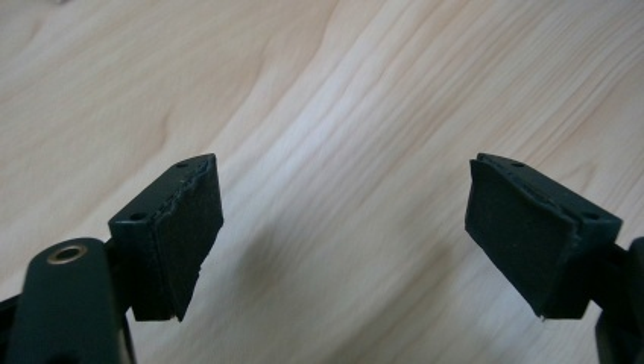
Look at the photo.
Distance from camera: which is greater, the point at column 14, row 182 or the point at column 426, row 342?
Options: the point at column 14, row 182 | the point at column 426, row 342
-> the point at column 14, row 182
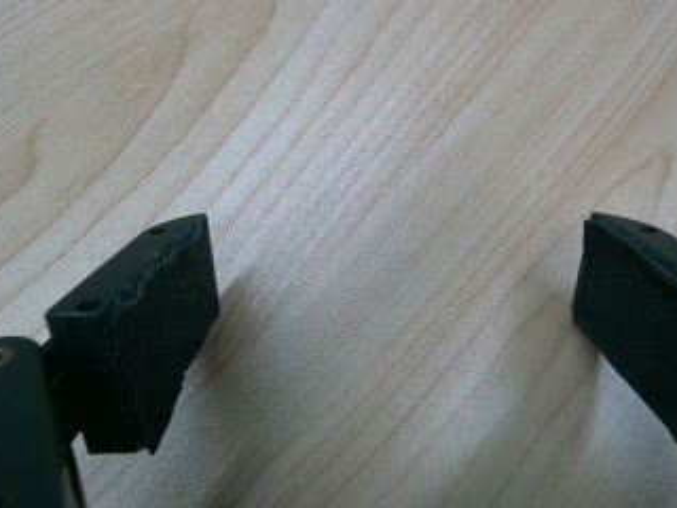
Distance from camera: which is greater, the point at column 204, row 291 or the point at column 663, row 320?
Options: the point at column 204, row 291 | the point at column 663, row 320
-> the point at column 204, row 291
